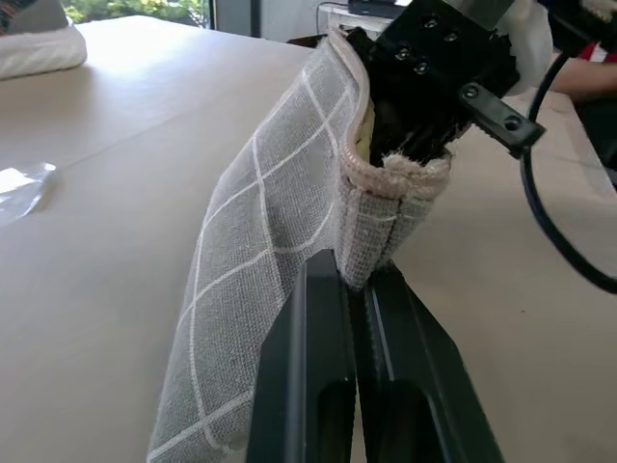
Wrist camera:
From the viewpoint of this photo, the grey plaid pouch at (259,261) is 12.1 centimeters away.
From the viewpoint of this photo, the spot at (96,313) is 18.1 centimeters away.
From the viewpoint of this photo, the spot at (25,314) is 17.8 centimeters away.
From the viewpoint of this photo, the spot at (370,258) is 7.2 centimeters away.
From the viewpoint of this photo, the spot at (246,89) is 44.6 centimeters away.
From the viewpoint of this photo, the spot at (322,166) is 13.2 centimeters away.
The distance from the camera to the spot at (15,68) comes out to 39.6 centimeters.
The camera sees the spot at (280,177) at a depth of 14.3 centimeters.
